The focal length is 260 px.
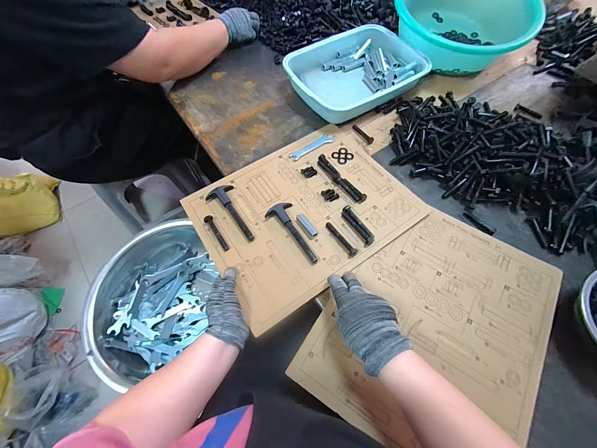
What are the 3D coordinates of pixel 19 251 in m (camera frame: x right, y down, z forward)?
(-1.437, 0.144, 1.332)

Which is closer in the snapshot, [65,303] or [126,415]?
[126,415]

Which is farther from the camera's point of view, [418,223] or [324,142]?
[324,142]

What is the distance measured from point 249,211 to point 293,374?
283 millimetres

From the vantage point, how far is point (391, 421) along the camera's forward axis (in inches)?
13.47

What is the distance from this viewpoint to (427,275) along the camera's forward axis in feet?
1.424

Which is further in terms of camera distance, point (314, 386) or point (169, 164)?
point (169, 164)

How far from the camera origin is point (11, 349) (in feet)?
3.347

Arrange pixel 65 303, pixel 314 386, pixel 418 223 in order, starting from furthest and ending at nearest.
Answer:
pixel 65 303 > pixel 418 223 > pixel 314 386

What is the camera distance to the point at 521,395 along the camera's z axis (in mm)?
356

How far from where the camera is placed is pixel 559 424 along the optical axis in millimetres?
357

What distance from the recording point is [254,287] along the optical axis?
42.6cm

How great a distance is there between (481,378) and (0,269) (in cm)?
162.3

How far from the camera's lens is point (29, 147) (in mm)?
683

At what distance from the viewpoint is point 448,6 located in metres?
0.753

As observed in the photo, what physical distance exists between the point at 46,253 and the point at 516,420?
72.98 inches

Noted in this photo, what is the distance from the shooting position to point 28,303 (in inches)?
40.79

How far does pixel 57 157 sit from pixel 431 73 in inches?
40.47

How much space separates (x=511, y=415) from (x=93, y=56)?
101.6 cm

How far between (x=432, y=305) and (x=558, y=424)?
21.2 centimetres

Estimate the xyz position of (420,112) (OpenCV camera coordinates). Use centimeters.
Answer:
(26.6, -24.5, 56.7)

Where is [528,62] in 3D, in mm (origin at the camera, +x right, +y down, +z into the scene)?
(643, -452, 725)

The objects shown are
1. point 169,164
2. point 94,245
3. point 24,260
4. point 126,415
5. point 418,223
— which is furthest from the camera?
point 94,245
